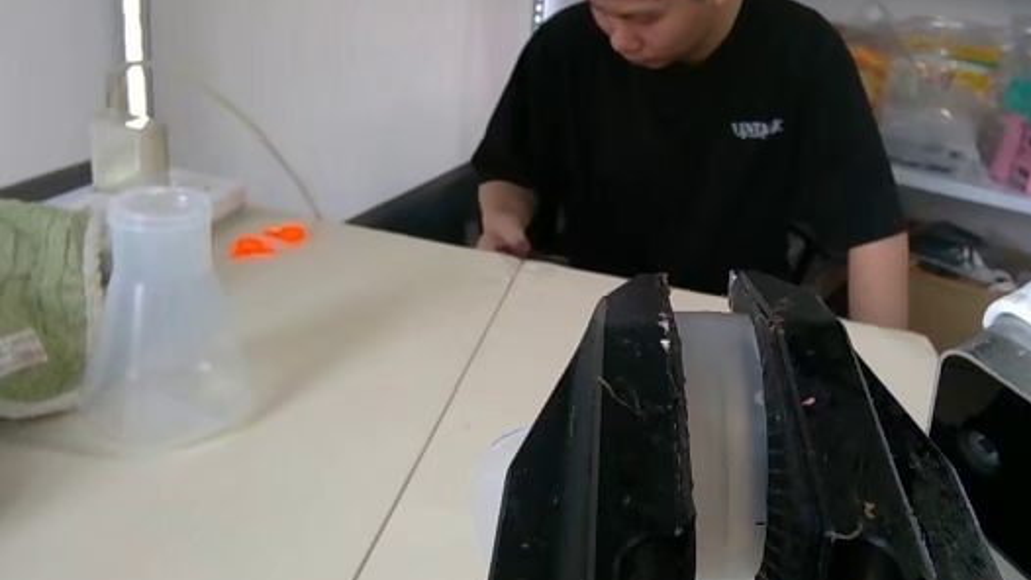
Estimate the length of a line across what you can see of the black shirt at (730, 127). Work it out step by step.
Real size ≈ 47.9 cm
Edge pixels: (514, 183), (863, 93)
Apparent size = sqrt((863 - 514)^2 + (183 - 93)^2) = 360 px
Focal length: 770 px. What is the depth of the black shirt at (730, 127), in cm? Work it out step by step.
Distance from the camera = focal length * real size / apparent size = 770 * 47.9 / 360 = 102.5 cm
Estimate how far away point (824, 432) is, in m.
0.068
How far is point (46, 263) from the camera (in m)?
0.461
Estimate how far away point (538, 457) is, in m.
0.068
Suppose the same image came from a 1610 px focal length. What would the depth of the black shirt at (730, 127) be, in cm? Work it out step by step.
Distance from the camera = focal length * real size / apparent size = 1610 * 47.9 / 360 = 214.2 cm
